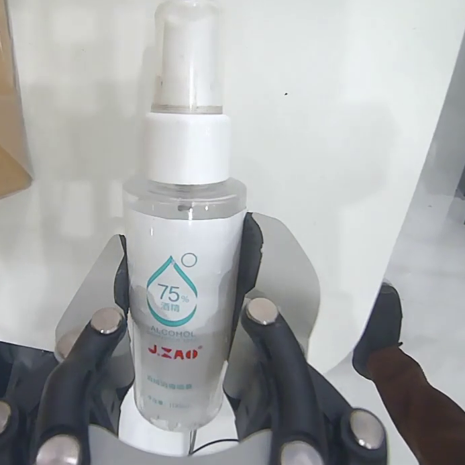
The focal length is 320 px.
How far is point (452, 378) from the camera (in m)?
0.807
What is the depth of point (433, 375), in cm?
81.0
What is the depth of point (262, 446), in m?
0.061
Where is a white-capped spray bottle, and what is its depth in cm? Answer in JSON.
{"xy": [186, 209], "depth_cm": 9.4}
